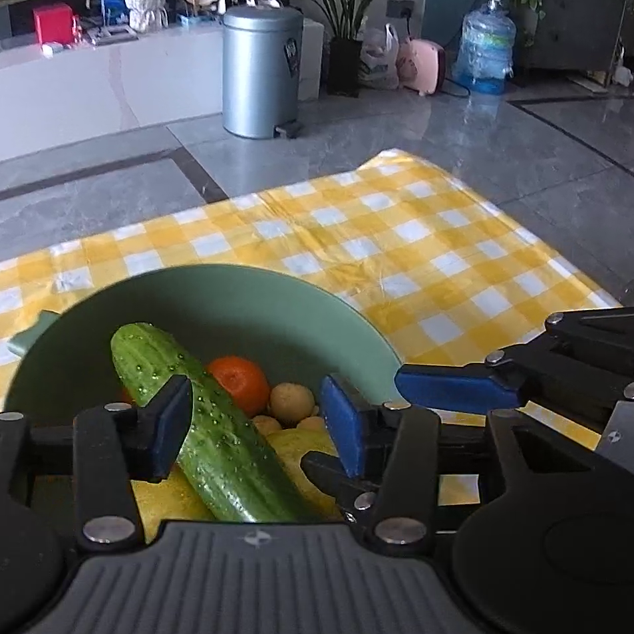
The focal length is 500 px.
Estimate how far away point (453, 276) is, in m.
0.42
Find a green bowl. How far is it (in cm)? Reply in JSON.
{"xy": [340, 319], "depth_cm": 27.4}
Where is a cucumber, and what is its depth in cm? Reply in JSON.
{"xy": [214, 422], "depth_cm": 20.6}
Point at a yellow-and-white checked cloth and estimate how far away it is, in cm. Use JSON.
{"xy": [420, 249], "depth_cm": 44.7}
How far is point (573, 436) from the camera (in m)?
0.28
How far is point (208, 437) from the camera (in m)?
0.20
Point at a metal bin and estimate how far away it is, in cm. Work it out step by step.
Location: (261, 72)
Opposite edges: (222, 70), (301, 70)
Size in pixels = 301 − 222 = 79 px
Real size ≈ 24.7 cm
Distance = focal length × real size / size in pixels = 500 × 24.7 / 79 = 156.3 cm
